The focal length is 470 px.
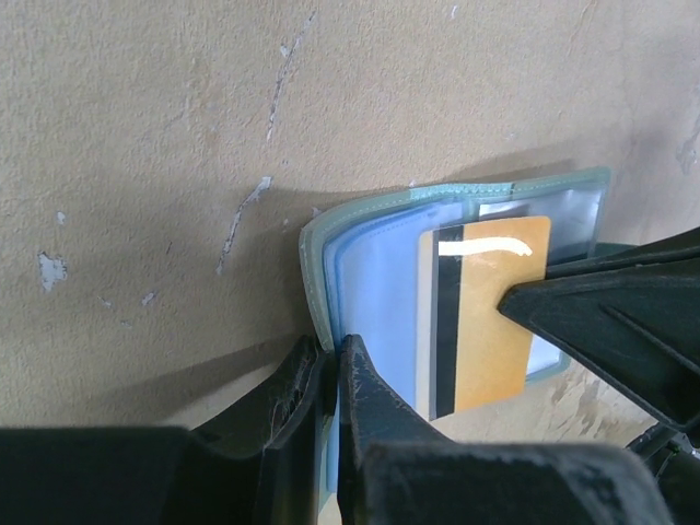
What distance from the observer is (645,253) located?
174 millimetres

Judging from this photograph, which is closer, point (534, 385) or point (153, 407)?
point (153, 407)

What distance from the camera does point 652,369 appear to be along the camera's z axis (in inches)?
6.92

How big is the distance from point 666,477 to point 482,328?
353mm

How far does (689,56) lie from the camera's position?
0.254 meters

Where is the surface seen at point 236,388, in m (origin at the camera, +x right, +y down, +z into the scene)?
(-0.035, 0.039, 0.146)

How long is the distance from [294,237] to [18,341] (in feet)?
0.241

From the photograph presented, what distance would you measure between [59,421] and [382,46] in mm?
136

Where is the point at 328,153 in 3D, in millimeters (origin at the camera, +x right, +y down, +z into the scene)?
(-6, -32, 141)

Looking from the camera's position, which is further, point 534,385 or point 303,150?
point 534,385

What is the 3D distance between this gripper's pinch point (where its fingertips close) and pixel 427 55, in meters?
0.098

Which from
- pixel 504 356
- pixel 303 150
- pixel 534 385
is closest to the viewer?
pixel 303 150

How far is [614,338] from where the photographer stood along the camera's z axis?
0.177 m

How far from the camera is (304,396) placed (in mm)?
95

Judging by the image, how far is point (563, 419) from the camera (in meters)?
0.300

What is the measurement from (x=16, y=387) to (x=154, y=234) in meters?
0.048

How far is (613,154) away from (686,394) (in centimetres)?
12.4

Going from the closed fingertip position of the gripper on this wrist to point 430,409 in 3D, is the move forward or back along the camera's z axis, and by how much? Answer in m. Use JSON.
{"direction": "forward", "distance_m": 0.045}

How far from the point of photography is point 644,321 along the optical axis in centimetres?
17.1

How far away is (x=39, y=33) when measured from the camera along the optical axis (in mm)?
95

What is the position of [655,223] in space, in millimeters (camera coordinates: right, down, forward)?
(193, -25, 292)

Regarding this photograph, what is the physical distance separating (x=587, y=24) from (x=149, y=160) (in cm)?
18.4

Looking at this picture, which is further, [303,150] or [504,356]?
[504,356]

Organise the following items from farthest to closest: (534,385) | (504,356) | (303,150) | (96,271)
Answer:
1. (534,385)
2. (504,356)
3. (303,150)
4. (96,271)

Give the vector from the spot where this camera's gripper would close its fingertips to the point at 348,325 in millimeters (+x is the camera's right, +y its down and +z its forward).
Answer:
(5, -6, 6)

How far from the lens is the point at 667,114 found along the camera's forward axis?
0.259m

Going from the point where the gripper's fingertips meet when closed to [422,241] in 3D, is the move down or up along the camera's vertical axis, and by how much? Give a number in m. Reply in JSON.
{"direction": "up", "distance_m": 0.034}
